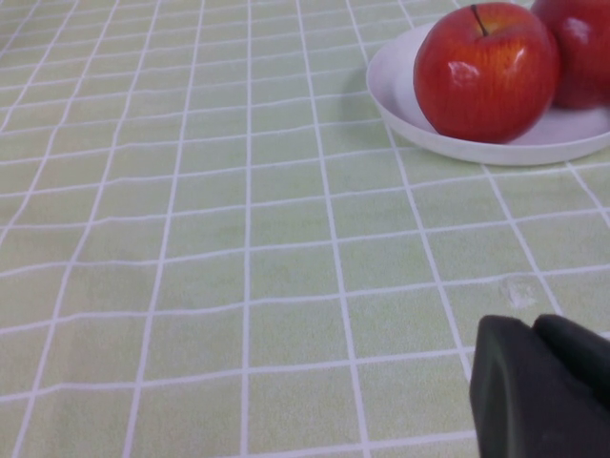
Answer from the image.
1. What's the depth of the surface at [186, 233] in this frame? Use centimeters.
It's about 33.8 centimeters away.
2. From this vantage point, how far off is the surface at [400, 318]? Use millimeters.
It's roughly 274 millimeters from the lens.
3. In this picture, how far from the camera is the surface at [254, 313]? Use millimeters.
It's about 287 millimeters away.
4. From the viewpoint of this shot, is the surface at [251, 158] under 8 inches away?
nope
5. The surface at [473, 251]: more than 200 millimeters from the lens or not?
yep
